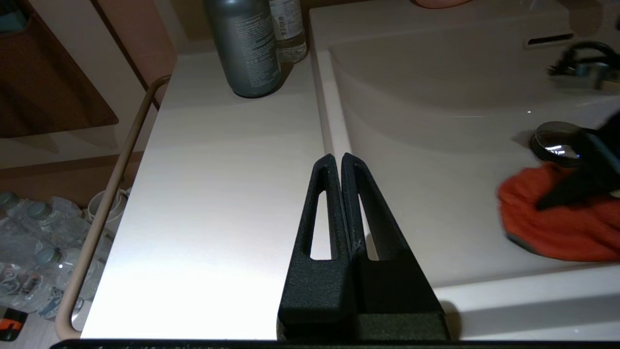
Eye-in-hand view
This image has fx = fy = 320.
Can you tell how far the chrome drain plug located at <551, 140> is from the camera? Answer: 40 centimeters
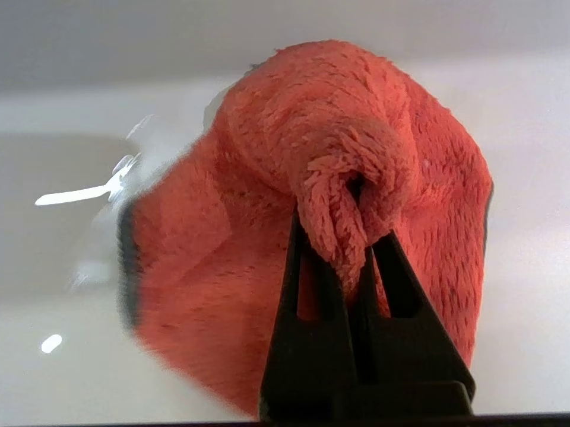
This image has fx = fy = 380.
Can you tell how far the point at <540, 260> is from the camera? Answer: 15 centimeters
